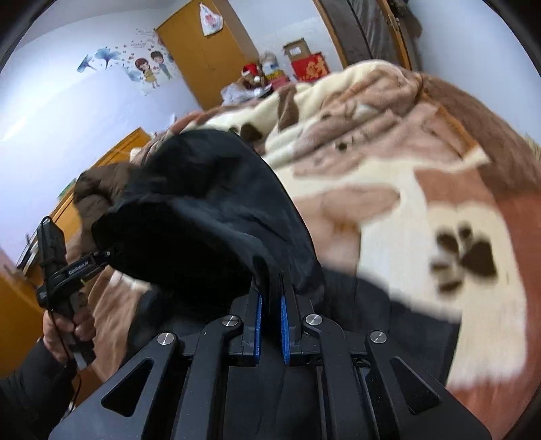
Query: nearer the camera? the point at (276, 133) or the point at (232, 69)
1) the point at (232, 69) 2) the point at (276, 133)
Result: 2
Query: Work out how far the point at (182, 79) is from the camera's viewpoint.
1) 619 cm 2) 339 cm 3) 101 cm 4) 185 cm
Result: 4
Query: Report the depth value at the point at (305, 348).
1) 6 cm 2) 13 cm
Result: 1
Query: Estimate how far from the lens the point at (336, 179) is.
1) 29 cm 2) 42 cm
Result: 2
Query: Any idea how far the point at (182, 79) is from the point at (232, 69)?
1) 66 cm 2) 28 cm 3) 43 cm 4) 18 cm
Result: 1
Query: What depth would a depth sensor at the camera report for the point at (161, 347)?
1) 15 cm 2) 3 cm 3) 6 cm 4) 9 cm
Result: 3
